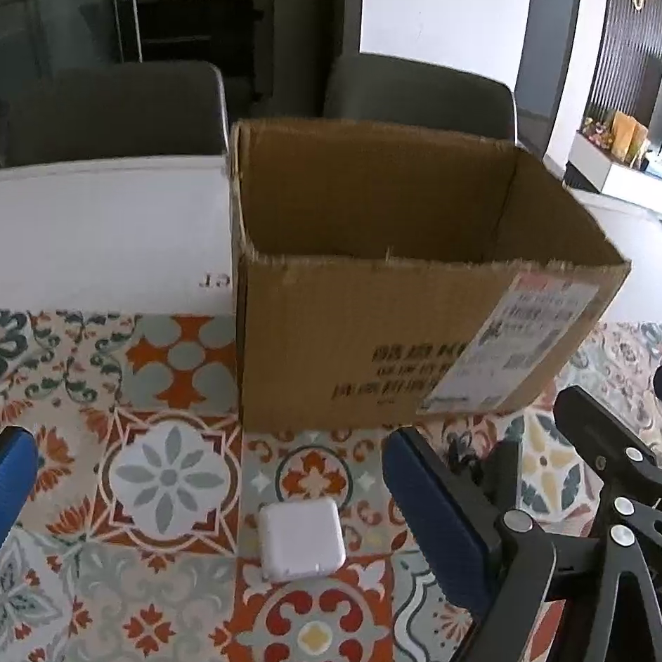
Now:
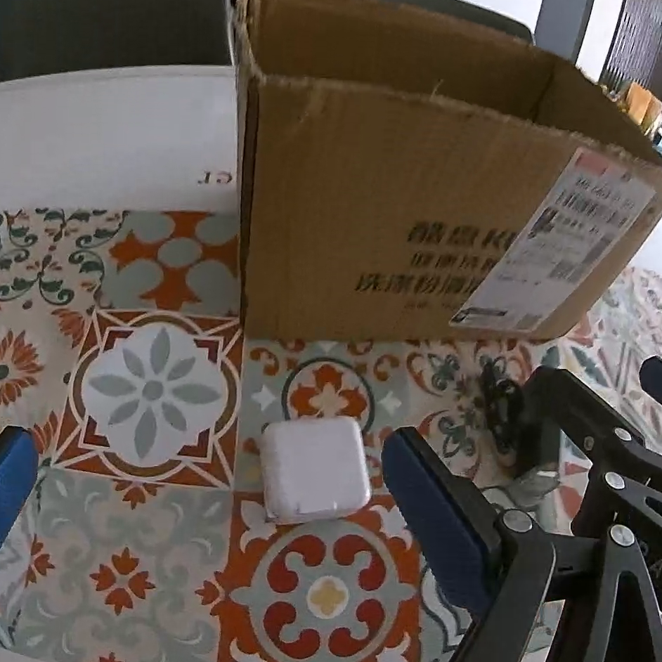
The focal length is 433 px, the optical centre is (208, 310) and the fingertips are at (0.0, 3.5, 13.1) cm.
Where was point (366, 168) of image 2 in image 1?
[334, 315]
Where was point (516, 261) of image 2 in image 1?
[471, 361]
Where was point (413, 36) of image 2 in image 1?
[387, 154]
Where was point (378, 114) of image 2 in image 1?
[341, 279]
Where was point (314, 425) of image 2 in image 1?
[300, 505]
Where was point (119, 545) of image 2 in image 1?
[145, 602]
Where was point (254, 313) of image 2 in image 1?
[250, 415]
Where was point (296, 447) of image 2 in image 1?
[286, 523]
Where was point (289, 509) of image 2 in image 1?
[281, 571]
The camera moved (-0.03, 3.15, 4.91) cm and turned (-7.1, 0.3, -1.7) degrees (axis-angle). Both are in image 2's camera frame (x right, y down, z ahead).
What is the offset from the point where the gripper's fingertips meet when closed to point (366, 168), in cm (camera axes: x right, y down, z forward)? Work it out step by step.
In image 1: (334, 315)
Lens distortion: too large to triangulate
Depth by eye ≈ 14.4 cm
Right of the camera ≈ 5.7 cm
Down from the camera ≈ -5.2 cm
Offset = (right, down, depth) − fingertips = (5.7, -5.2, 14.4) − (0.0, 3.5, 13.1) = (5.7, -8.7, 1.3) cm
Is that point where the fingertips would close? no
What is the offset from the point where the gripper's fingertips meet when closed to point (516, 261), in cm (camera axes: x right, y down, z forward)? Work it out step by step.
In image 1: (471, 361)
Lens distortion: too large to triangulate
Depth by eye ≈ 17.5 cm
Right of the camera ≈ 15.4 cm
Down from the camera ≈ -2.4 cm
Offset = (right, down, depth) − fingertips = (15.4, -2.4, 17.5) − (0.0, 3.5, 13.1) = (15.4, -5.9, 4.4) cm
Is that point where the fingertips would close? no
